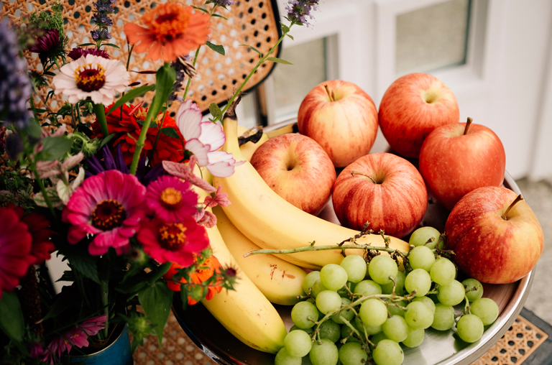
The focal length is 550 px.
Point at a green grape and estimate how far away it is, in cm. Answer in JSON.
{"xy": [425, 237], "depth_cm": 43.6}
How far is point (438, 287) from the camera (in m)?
0.404
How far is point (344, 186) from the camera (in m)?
0.475
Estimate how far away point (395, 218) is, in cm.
45.5
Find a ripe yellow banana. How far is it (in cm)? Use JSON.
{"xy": [280, 214], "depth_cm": 44.6}
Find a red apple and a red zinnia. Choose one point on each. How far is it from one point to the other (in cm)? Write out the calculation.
Red apple: pixel (494, 236), depth ≈ 40.7 cm
Red zinnia: pixel (133, 132), depth ≈ 35.2 cm
Gap across the image ≈ 26.1 cm
Depth gap = 40.7 - 35.2 = 5.5 cm
Straight-line distance = √(gap across the image² + depth gap²) = √(26.1² + 5.5²) = 26.7 cm
